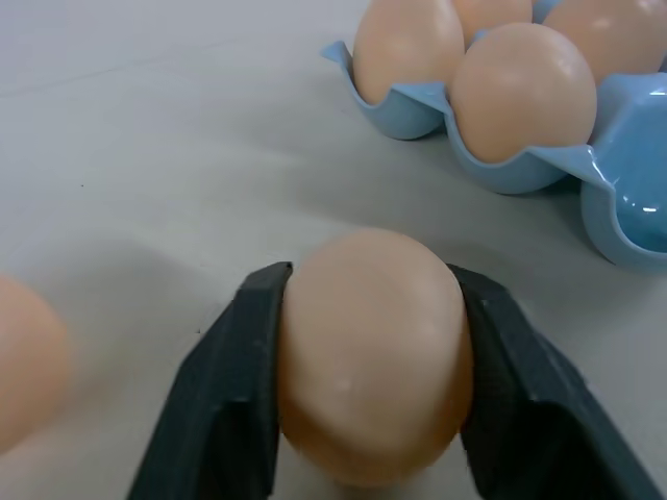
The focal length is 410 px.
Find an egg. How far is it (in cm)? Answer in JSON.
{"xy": [522, 93], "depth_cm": 11.5}
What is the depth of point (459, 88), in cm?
12.9
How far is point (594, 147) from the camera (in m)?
0.113
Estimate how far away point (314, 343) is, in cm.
7.0
